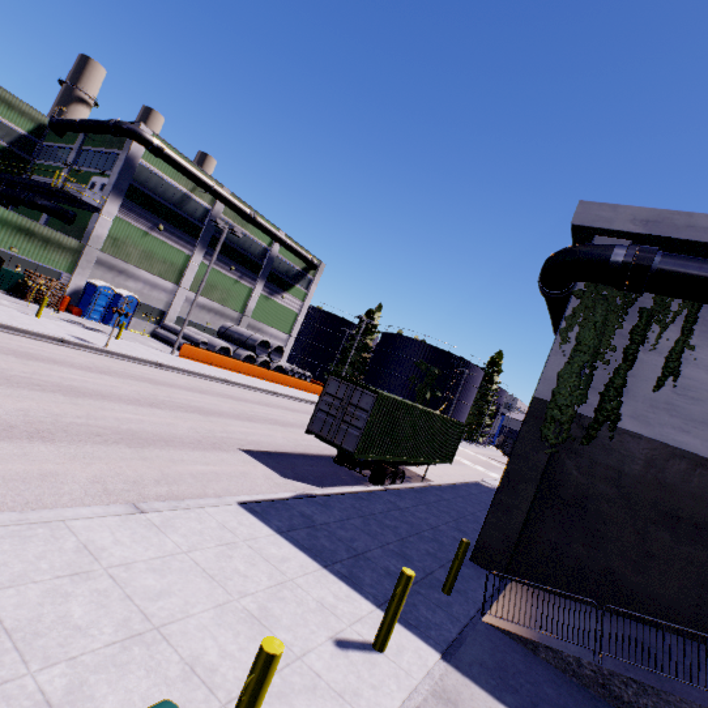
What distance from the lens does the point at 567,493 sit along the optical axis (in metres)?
11.0

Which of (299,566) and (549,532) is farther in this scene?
(549,532)

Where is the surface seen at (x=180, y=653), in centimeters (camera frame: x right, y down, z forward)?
(-191, 333, 469)

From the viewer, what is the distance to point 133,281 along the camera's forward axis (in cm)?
3556

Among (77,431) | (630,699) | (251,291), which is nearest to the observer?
(630,699)

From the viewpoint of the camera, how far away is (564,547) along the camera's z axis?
35.2 feet

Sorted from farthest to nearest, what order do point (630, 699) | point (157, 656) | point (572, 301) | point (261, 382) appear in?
1. point (261, 382)
2. point (572, 301)
3. point (630, 699)
4. point (157, 656)

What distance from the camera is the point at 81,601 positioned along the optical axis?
492cm

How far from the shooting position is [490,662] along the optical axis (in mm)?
6843

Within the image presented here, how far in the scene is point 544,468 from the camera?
1101 centimetres

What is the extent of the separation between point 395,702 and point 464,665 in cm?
195

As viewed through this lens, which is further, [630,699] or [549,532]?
[549,532]

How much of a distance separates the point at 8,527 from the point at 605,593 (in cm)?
1228

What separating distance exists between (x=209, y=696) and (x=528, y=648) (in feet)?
20.7

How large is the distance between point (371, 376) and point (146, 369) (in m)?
47.6

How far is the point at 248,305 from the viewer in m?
45.4

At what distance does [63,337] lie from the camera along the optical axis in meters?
20.3

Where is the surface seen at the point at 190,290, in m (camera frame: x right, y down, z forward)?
(-15.01, -5.80, 39.47)

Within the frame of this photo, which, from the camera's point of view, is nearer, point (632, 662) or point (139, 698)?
point (139, 698)

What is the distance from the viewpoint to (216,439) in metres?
14.5

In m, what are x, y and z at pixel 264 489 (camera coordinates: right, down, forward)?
(-2.43, 3.73, 11.57)

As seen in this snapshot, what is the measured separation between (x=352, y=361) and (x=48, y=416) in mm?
57586

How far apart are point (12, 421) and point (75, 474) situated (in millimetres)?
2715
